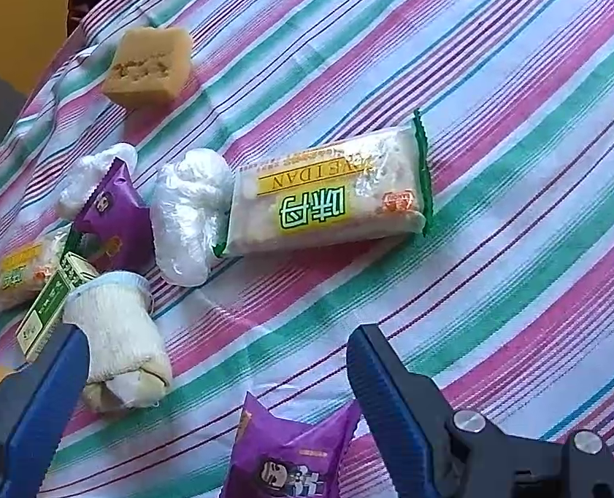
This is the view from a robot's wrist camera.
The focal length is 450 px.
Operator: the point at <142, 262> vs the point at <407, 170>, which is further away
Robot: point at <142, 262>
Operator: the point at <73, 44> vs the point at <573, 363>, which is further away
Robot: point at <73, 44>
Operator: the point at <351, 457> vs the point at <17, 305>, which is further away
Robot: point at <17, 305>
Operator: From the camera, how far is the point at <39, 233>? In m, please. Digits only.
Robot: 0.332
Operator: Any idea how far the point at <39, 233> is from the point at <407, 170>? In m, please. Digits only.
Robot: 0.306
